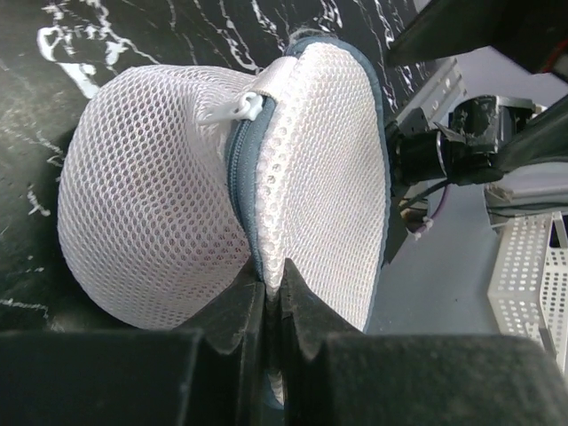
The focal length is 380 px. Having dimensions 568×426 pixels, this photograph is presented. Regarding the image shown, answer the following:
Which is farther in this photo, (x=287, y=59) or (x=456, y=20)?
(x=456, y=20)

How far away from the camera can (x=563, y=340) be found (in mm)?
741

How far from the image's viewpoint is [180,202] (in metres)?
0.150

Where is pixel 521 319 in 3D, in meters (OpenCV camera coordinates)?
(0.408, 0.182, 0.659)

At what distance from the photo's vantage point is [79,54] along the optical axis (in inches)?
9.31

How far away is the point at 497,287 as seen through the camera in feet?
2.224

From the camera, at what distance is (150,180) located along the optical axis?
0.516 ft

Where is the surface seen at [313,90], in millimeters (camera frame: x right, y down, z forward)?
(11, -46, 144)

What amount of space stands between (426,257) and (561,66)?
35.7 centimetres

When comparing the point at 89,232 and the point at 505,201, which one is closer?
the point at 89,232

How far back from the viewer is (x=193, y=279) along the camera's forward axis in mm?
157

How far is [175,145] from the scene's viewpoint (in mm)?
154

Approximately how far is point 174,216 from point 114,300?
0.228ft

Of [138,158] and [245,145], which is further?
[138,158]

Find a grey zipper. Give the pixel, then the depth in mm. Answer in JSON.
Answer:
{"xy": [241, 169], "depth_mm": 110}

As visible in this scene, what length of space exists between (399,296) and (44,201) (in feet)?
1.320

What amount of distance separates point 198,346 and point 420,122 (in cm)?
56.6

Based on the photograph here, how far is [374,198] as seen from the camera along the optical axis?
8.76 inches
